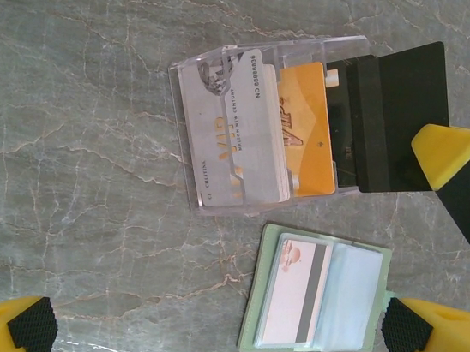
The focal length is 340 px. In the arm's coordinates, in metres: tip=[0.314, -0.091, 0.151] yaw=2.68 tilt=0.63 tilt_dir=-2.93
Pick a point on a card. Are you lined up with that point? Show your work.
Card: pixel (303, 106)
Going straight down, the gripper lands at: (112, 230)
Offset right in the picture: about 0.112 m
Offset up in the picture: about 0.077 m
Picture right, in the arm's axes = (cos(yaw), sin(yaw)) = (cos(2.68), sin(2.68)) = (-0.895, 0.445)
Picture up, in the arm's axes = (-sin(yaw), cos(yaw)) = (-0.445, -0.895)
Move = offset right * picture right + offset up * picture up = 0.112 * (-0.895, 0.445) + 0.077 * (-0.445, -0.895) = (-0.135, -0.019) m
Goal = tip + move = (0.314, -0.091) + (-0.135, -0.019) = (0.179, -0.110) m
Distance to move = sqrt((-0.135)^2 + (-0.019)^2) = 0.136 m
Lined up (within 0.02 m)? 0.136 >= 0.02, so no
